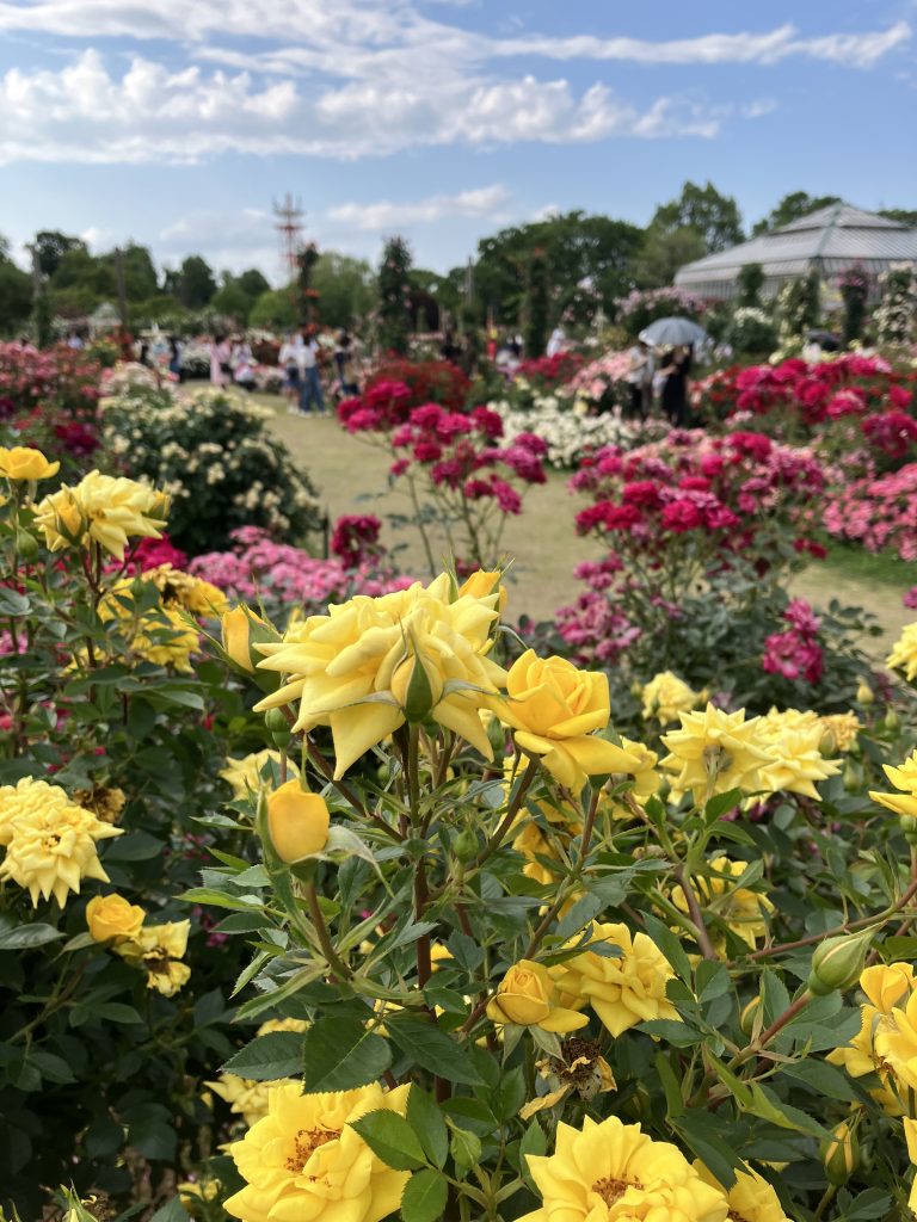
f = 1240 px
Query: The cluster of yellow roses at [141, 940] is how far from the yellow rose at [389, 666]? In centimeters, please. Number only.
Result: 28.1
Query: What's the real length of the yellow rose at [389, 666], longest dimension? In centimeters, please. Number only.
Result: 8.4
